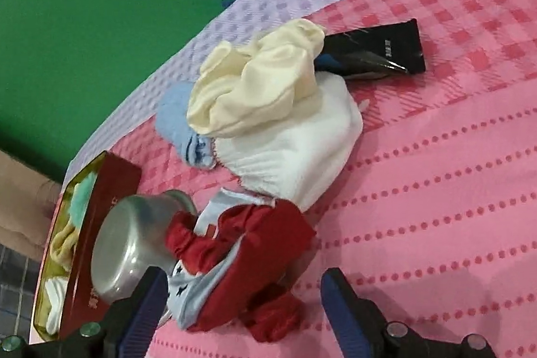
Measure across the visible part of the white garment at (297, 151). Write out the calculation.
Physical span ≈ 7.7 cm
Opposite edges: (242, 186), (360, 112)
Span in pixels = √((360 − 242)² + (186 − 112)²) = 139 px
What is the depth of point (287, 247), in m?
0.125
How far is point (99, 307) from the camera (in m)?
0.250
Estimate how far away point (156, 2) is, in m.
0.365
